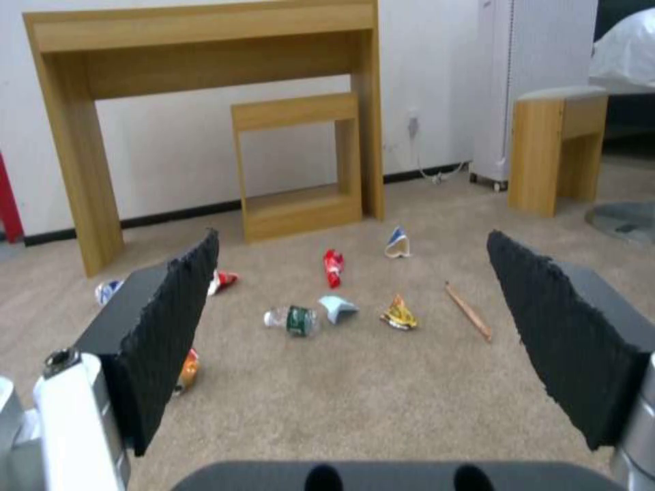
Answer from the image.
**How far back from the lens is the surface at <75, 65>?
(A) 145 centimetres
(B) 319 centimetres**
A

**Work out how far the surface at <83, 120> is from the camera's viewpoint.
(A) 72 centimetres
(B) 300 centimetres
(C) 611 centimetres
(D) 147 centimetres**
D

**Could you work out the distance between the surface at <396, 271> and the surface at <140, 153>?
(A) 44 centimetres
(B) 22 centimetres
(C) 85 centimetres
(D) 165 centimetres**
D

**Measure the surface at <315, 137> to the surface at <75, 65>, straight line.
(A) 202 centimetres
(B) 127 centimetres**
B

**Give an estimate of the distance between the surface at <189, 186> and the surface at <83, 120>.
(A) 64 centimetres
(B) 39 centimetres**
A

**What depth does the camera see the surface at <155, 112> at?
(A) 193 centimetres
(B) 409 centimetres**
A

**What distance is the surface at <396, 271> from the camera at?
(A) 119 centimetres
(B) 203 centimetres**
A

**Camera-to-surface at <189, 186> range?
(A) 204 centimetres
(B) 330 centimetres**
A

